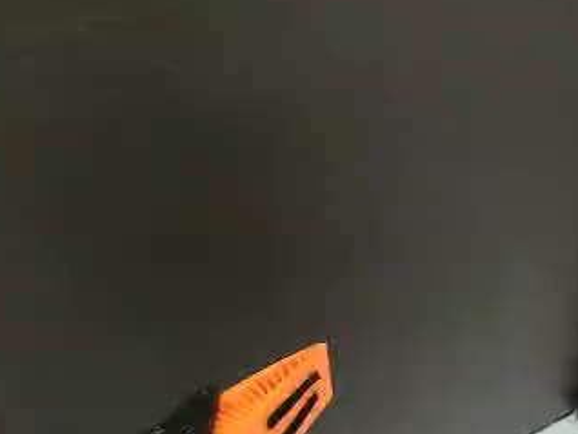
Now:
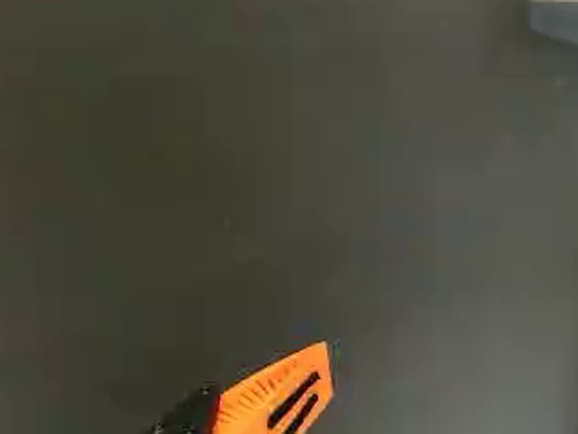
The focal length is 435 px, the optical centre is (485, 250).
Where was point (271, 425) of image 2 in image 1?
on the gripper
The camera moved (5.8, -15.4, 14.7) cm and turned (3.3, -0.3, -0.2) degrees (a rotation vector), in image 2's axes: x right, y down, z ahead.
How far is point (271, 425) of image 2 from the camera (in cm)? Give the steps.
In image 1: it moves with the camera, so can't triangulate
Depth by eye ≈ 14.5 cm
